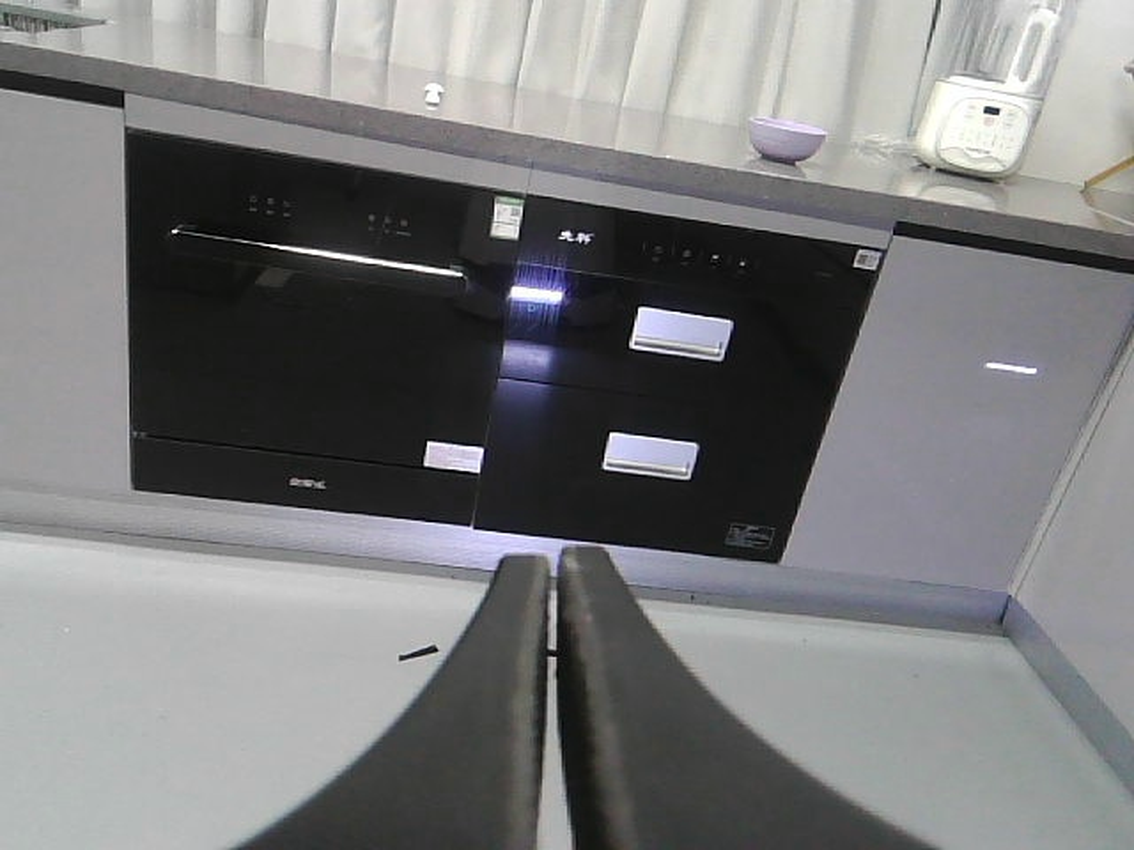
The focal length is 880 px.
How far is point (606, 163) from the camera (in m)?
1.31
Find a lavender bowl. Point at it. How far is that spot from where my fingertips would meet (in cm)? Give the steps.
Where the fingertips would meet: pixel (546, 609), depth ≈ 12.0 cm
Lavender bowl: pixel (789, 135), depth ≈ 142.2 cm
Ahead = object depth − fingertip depth = 142.2 − 12.0 = 130.2 cm
Right of the fingertips ≈ 39.2 cm
Down from the fingertips ≈ -43.8 cm
Total distance = √(ahead² + right² + down²) = √(130.2² + 39.2² + (-43.8)²) = 142.9 cm
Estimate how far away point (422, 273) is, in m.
1.35
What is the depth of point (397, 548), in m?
1.61
